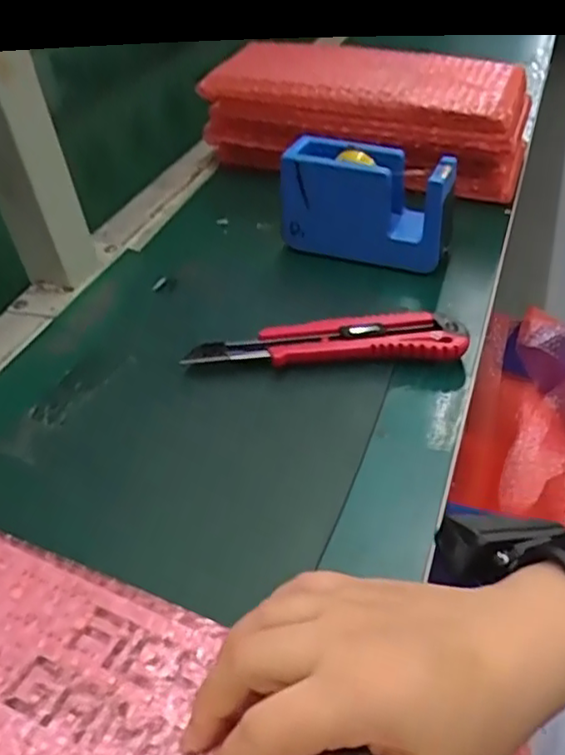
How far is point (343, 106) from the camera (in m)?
0.59
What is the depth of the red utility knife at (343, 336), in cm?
43.6
